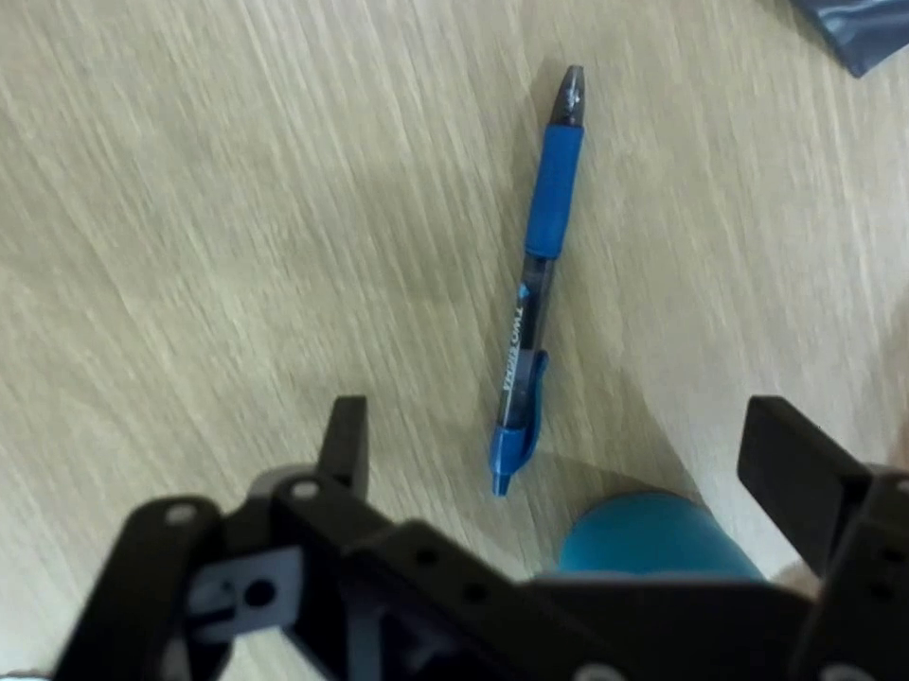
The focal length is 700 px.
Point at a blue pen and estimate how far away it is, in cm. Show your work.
Position in the image: (515, 436)
Opposite edges: (505, 493), (576, 65)
Size in the image = √((576 - 505)² + (493 - 65)²) = 434 px
Real size ≈ 13.5 cm
Depth = focal length × real size / size in the image = 700 × 13.5 / 434 = 21.8 cm
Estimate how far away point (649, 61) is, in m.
0.193
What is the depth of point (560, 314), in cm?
22.0
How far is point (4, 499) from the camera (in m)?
0.244
